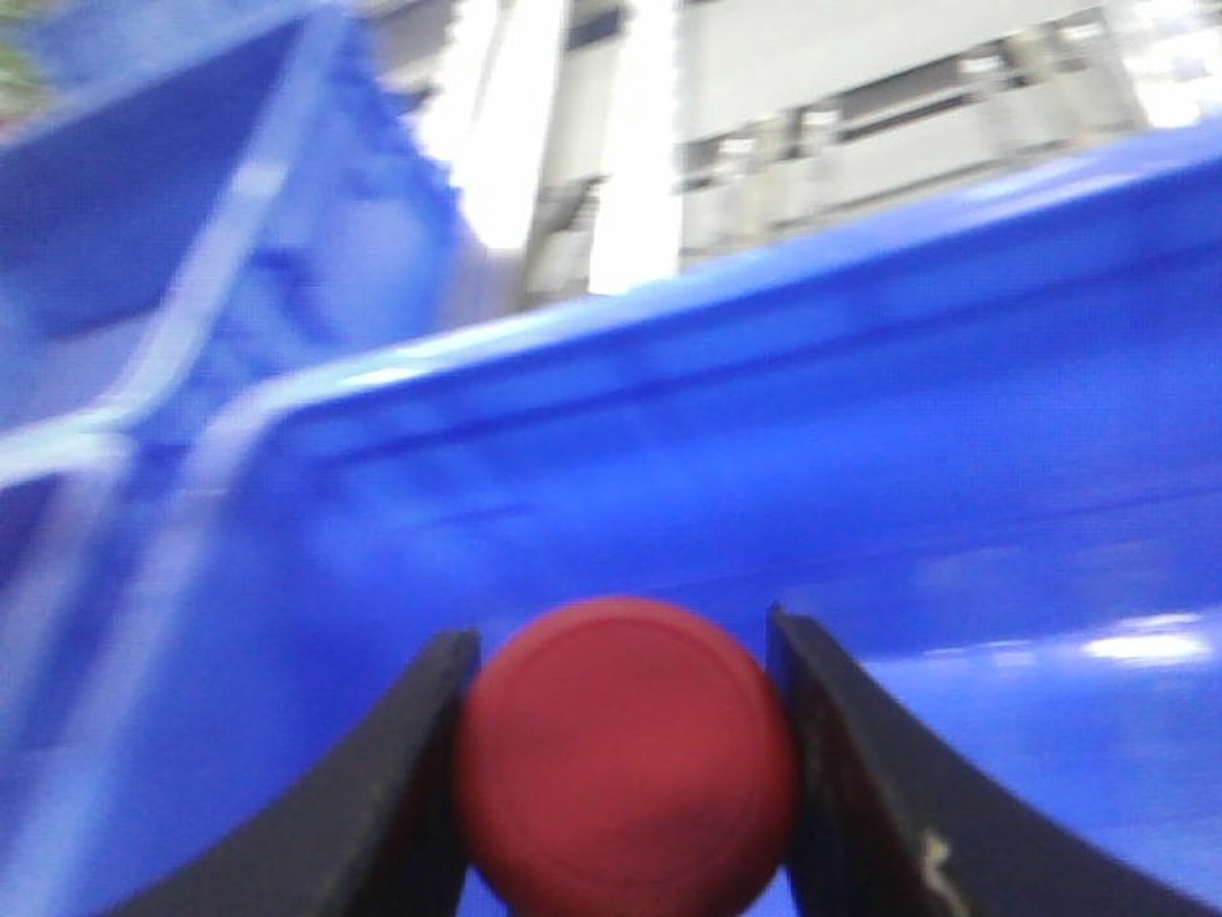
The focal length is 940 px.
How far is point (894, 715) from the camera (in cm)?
8.9
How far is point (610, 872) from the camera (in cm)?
9.1
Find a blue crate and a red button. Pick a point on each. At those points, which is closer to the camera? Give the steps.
Blue crate: pixel (927, 425), depth ≈ 30.8 cm
Red button: pixel (631, 763), depth ≈ 9.6 cm
Depths: 9.6 < 30.8
Closer to the camera: red button
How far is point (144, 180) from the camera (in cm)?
65.8
